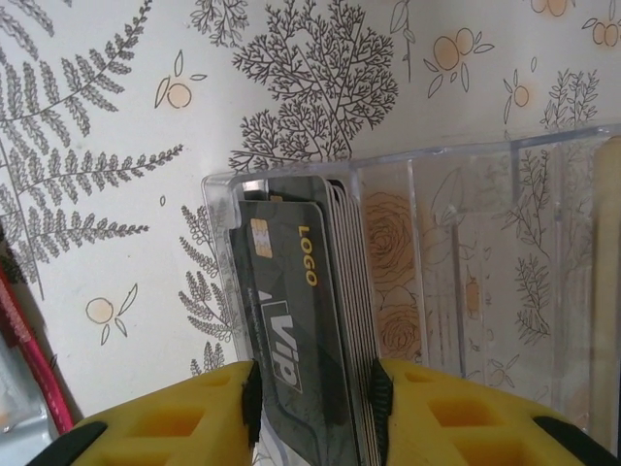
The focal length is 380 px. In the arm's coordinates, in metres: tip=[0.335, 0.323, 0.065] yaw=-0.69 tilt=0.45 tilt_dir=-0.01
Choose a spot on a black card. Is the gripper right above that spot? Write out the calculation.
Black card: pixel (278, 242)
Spot straight below the gripper: (307, 363)
Gap right in the image ≈ -0.005 m
Gap up in the image ≈ 0.032 m
Image right, in the arm's axes = (cos(yaw), sin(yaw)) = (cos(-0.69), sin(-0.69)) = (0.771, -0.637)
Image up, in the arm's axes = (-sin(yaw), cos(yaw)) = (0.637, 0.771)
Move = gap right × image right + gap up × image up = -0.005 × (0.771, -0.637) + 0.032 × (0.637, 0.771) = (0.017, 0.028) m
New position = tip + move = (0.335, 0.323) + (0.017, 0.028) = (0.352, 0.351) m
Length of the move = √(0.017² + 0.028²) = 0.033 m
Lined up (within 0.02 m)? 0.033 ≥ 0.02, so no
